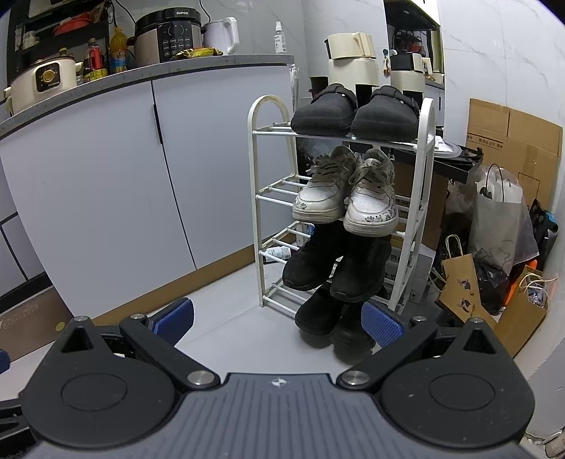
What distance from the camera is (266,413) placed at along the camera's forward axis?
0.154 ft

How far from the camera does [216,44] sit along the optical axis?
2.862 feet

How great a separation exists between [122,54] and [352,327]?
1261mm

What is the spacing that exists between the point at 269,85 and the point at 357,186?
1.812ft

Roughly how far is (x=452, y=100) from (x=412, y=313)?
0.942 metres

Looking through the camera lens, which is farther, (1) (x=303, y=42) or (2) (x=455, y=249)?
(1) (x=303, y=42)

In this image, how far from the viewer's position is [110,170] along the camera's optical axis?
607 mm

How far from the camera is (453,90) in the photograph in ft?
2.778

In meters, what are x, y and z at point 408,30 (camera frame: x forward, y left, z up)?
(1.721, -1.240, 2.022)

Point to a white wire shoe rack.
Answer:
(255, 183)

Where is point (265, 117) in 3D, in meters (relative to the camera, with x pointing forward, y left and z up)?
(0.850, 0.058, 0.423)

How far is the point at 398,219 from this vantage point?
50.2 cm

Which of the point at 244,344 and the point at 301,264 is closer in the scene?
the point at 301,264

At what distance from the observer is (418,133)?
388mm

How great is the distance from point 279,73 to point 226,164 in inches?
15.39

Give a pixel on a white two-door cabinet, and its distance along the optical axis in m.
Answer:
(141, 177), 0.676 m

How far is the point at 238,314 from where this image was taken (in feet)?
2.820

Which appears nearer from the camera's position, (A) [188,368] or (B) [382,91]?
(A) [188,368]

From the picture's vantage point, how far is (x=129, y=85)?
1.774ft
